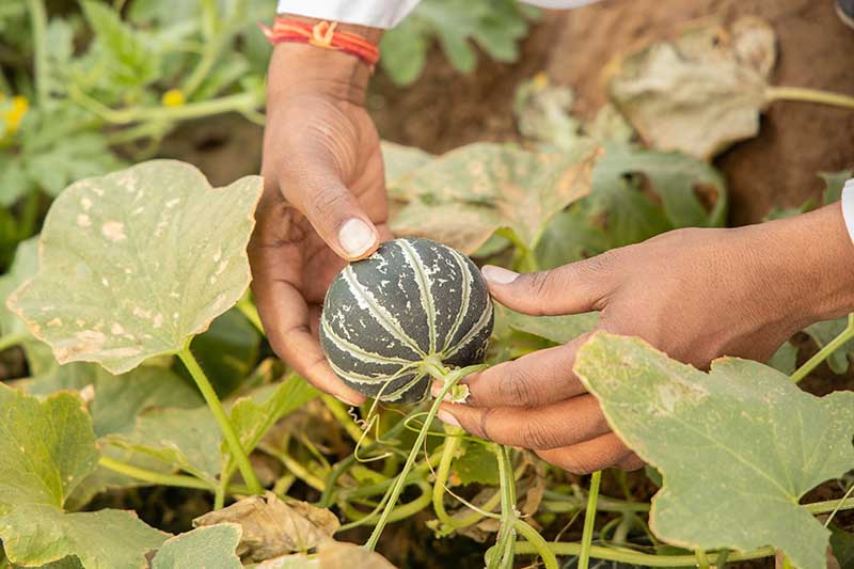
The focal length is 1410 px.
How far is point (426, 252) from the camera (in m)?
0.632
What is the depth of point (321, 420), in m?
0.810
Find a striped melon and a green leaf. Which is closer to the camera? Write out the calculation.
Striped melon: pixel (406, 319), depth ≈ 61.6 cm
Green leaf: pixel (138, 263), depth ≈ 69.8 cm
Compare the depths: 61.6 < 69.8
Closer: striped melon
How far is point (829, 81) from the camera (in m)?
0.918
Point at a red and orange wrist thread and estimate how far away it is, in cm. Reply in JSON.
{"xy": [322, 37], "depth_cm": 75.2}
